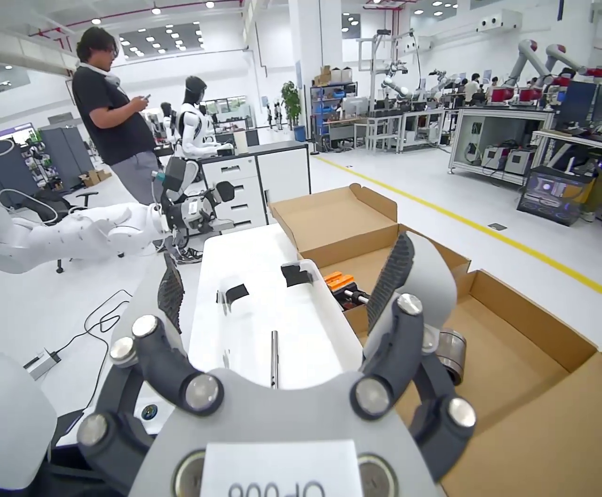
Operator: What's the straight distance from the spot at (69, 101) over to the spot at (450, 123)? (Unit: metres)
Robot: 9.41 meters
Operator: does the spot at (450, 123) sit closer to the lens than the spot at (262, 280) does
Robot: no
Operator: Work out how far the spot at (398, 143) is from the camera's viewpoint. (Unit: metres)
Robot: 4.66 meters
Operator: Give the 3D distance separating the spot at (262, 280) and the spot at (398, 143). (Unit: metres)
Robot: 5.11 meters
